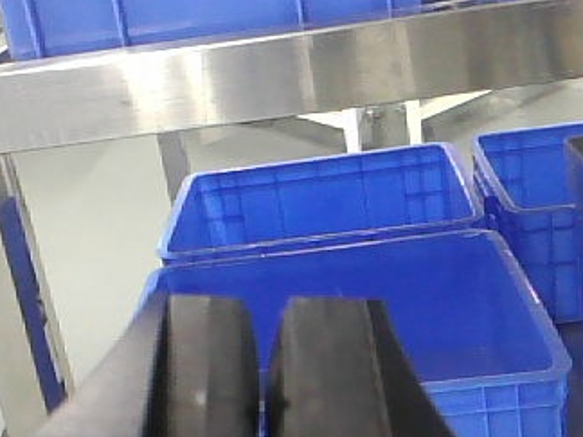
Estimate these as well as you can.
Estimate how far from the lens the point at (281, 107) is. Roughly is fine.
approximately 620 mm
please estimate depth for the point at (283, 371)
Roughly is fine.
approximately 100 mm
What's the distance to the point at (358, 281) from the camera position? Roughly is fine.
approximately 1106 mm
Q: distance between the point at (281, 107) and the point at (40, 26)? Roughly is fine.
approximately 196 mm
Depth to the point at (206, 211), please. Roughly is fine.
approximately 1393 mm
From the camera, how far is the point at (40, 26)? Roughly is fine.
approximately 651 mm
